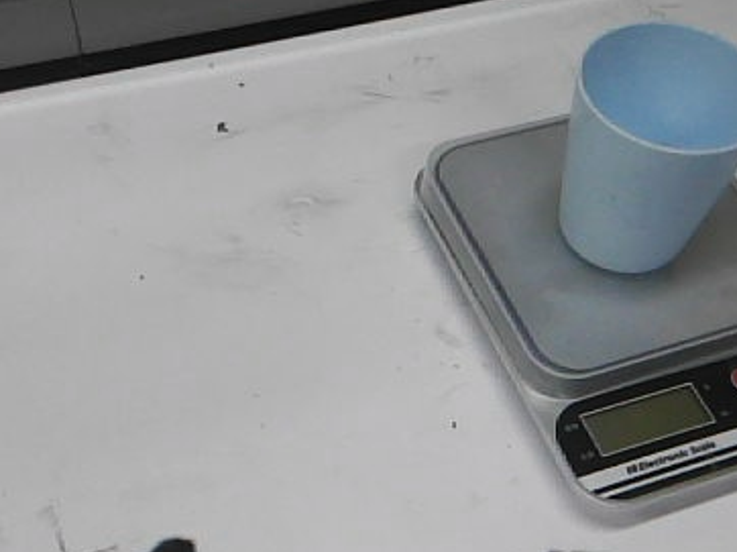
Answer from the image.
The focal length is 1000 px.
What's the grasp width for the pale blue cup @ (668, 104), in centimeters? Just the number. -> 6.5
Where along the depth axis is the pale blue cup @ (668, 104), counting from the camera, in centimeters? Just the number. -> 42.4
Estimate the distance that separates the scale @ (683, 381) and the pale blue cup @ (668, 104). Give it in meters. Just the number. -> 0.117
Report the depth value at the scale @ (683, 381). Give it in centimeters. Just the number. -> 42.9
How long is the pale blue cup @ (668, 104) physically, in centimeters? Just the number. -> 10.0
